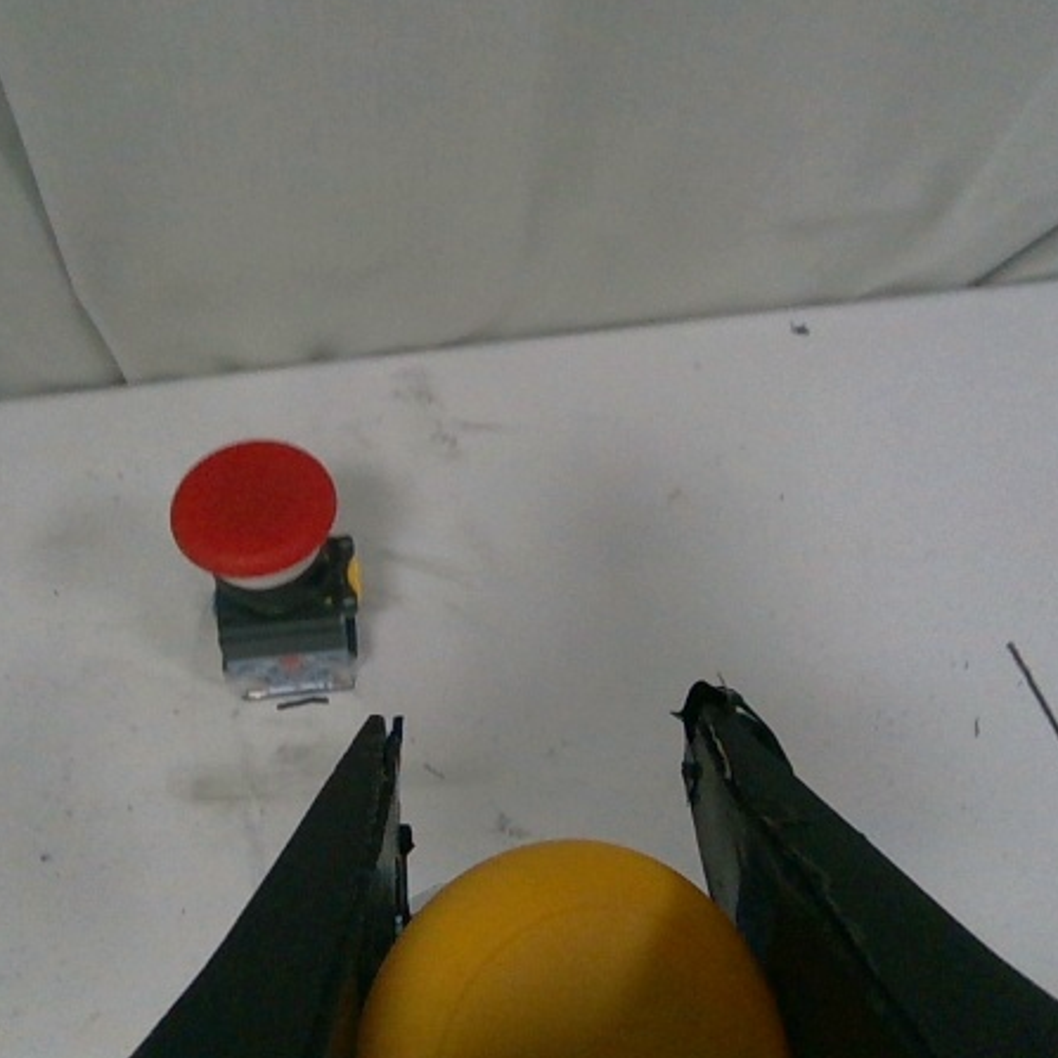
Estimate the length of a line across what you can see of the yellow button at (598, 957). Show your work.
Real size ≈ 2.9 cm
Edge pixels: (389, 957), (751, 957)
Size in the image = 751 − 389 = 362 px
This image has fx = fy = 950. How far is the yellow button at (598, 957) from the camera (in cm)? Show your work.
Distance = focal length × real size / size in the image = 950 × 2.9 / 362 = 7.6 cm
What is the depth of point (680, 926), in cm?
7.4
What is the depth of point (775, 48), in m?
0.245
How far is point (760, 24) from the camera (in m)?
0.238
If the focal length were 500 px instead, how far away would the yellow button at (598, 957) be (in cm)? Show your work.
Distance = focal length × real size / size in the image = 500 × 2.9 / 362 = 4.0 cm
